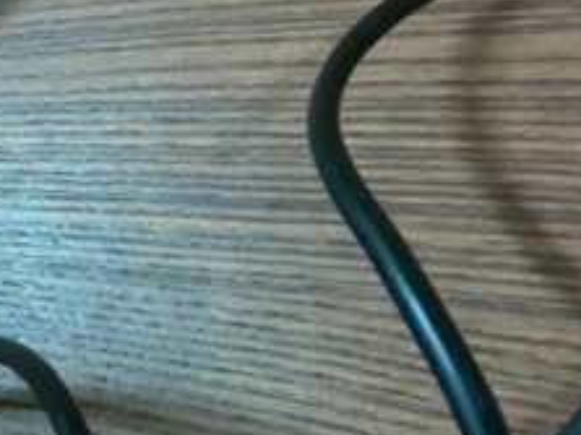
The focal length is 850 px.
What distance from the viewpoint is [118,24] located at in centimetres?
14.8

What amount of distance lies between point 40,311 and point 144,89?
0.04 metres

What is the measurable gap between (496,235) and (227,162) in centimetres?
4.0

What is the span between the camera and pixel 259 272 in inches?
4.90

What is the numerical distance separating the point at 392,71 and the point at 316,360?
0.04m

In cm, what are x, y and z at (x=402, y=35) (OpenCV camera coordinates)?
(1.5, -2.6, 13.1)

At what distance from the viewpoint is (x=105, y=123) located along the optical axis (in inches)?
5.56

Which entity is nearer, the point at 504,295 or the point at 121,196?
the point at 504,295

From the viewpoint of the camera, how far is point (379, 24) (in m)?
0.13

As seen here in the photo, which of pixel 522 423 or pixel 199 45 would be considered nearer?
pixel 522 423

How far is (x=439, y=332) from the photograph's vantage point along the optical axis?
0.09 meters

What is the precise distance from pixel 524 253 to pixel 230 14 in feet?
0.20

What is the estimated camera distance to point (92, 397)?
0.409 ft

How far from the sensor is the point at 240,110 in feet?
0.44

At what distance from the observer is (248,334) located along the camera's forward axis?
122 millimetres

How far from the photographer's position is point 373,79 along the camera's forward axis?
130 mm

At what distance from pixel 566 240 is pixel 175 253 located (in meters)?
0.05

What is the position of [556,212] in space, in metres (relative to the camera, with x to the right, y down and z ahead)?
(0.032, 0.000, 0.116)

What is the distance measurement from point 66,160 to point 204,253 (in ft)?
0.10

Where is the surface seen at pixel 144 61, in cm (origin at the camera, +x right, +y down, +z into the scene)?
(-2.5, -2.6, 14.3)

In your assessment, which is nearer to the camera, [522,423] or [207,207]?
[522,423]
